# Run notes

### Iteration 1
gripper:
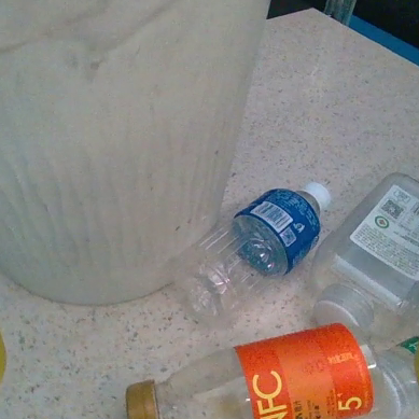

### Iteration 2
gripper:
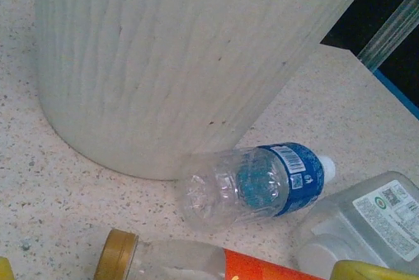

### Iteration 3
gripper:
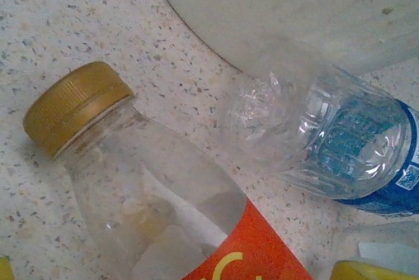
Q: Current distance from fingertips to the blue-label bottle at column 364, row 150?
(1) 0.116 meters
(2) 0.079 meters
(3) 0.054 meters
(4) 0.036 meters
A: 1
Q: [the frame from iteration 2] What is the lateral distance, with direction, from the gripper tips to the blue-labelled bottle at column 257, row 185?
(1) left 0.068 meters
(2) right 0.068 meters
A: 2
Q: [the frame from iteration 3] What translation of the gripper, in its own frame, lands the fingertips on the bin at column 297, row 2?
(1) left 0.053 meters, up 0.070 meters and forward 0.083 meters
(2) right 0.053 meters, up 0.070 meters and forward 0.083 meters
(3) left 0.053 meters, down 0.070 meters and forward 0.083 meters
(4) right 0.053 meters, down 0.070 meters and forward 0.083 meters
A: 2
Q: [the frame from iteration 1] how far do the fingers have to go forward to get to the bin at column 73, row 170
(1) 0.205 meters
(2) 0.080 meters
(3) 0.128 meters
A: 3
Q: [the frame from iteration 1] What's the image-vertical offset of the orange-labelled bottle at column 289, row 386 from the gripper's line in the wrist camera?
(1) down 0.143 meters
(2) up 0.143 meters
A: 1
